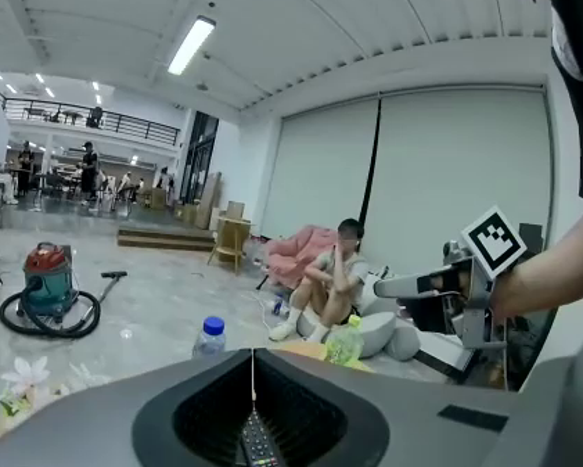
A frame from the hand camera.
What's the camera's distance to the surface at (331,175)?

2.72 m.

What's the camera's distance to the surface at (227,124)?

4.39 m.

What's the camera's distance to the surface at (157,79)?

2.61 m.

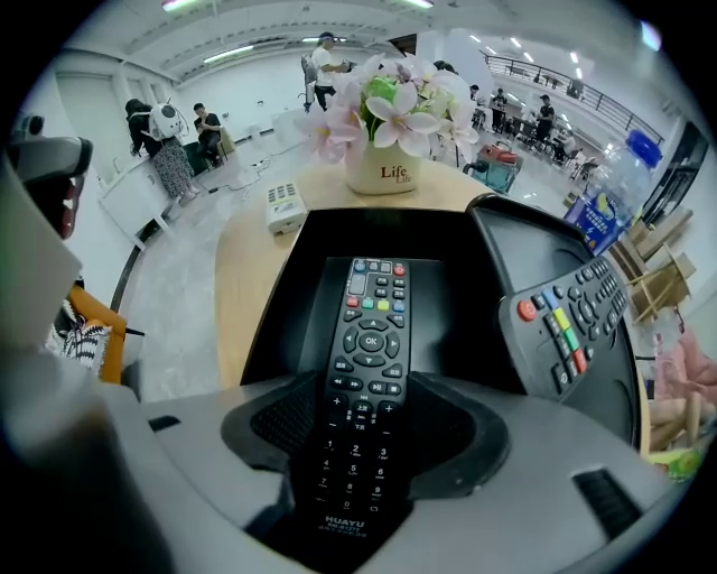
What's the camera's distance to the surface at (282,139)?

2.56 m.

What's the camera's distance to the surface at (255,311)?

0.14 m.

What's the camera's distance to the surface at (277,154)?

1.93 m.

